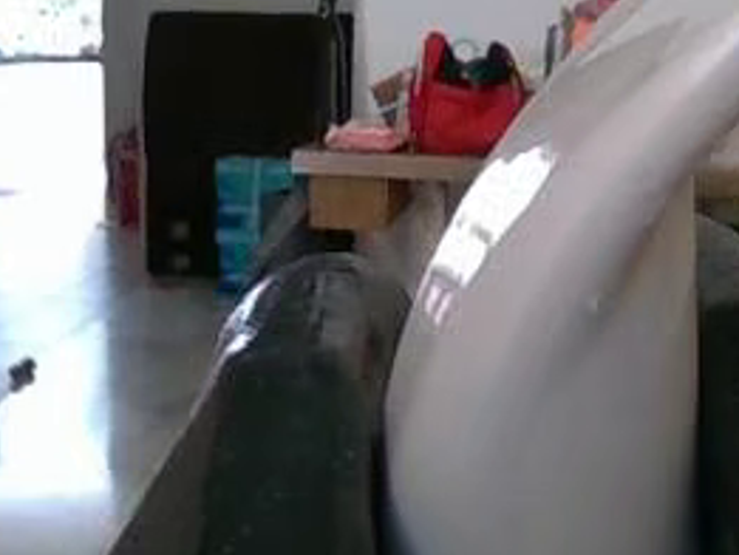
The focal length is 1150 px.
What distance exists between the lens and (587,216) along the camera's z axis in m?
0.064

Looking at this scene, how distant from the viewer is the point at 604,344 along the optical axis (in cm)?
6.4

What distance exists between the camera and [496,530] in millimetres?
64

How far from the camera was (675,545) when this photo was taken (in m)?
0.065

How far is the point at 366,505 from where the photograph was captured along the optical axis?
0.069 m

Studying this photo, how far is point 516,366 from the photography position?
0.064 meters

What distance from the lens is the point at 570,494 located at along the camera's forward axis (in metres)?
0.064

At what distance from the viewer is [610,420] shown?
0.211 ft

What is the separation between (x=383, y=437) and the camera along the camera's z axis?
0.073 metres
